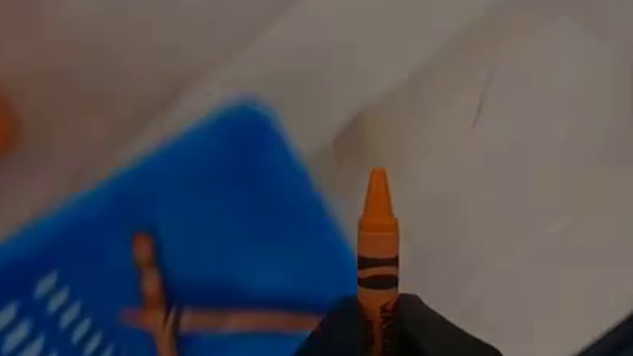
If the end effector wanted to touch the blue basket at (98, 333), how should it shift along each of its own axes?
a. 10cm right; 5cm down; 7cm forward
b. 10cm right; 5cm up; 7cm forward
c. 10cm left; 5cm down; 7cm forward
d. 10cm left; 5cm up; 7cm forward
c

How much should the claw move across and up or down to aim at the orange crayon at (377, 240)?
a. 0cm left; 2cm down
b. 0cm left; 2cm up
b

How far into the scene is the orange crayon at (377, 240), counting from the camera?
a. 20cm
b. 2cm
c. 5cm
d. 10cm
d

